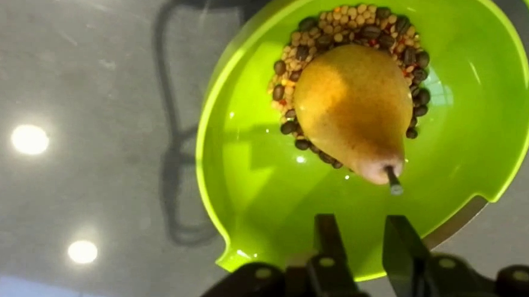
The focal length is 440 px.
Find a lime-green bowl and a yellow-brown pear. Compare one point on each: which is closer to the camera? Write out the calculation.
Lime-green bowl: pixel (270, 186), depth ~ 31.3 cm
Yellow-brown pear: pixel (353, 103), depth ~ 23.6 cm
Compare the depths: 23.6 < 31.3
Closer: yellow-brown pear
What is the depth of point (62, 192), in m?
0.320
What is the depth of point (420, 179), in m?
0.317
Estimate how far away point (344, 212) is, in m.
0.325
